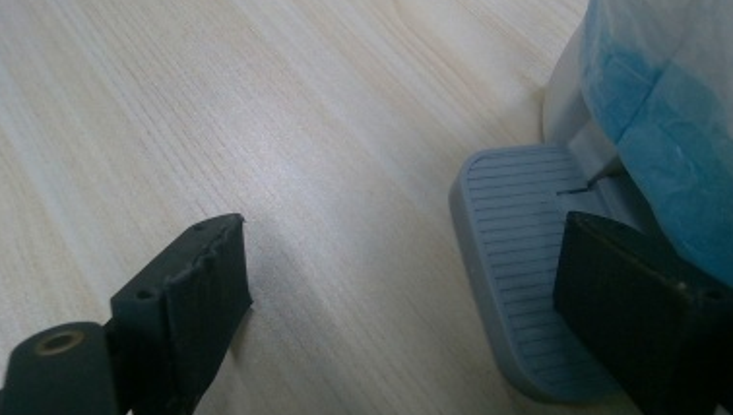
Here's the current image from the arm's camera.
distance the grey ribbed pedal seen at column 518, row 266 and the spot at pixel column 429, row 383
Give it in centimetres.
3.5 centimeters
Estimate depth: the grey ribbed pedal seen at column 518, row 266. Give it in centimetres.
10.1 centimeters
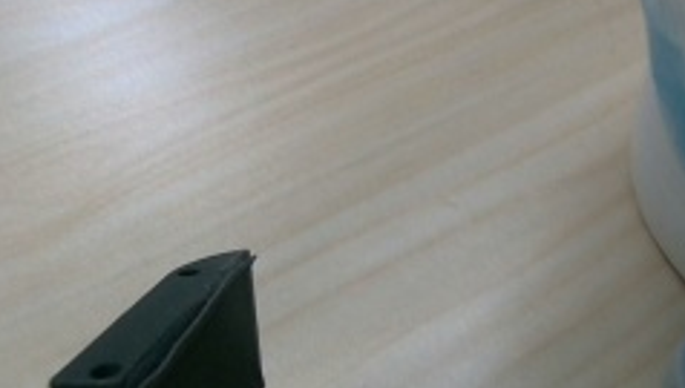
distance the spot at pixel column 522, row 354 and the spot at pixel column 223, row 291
Give it in centimetres.
7.3 centimeters
Estimate depth: the spot at pixel column 378, row 214. Give it in centimetres.
15.7 centimeters
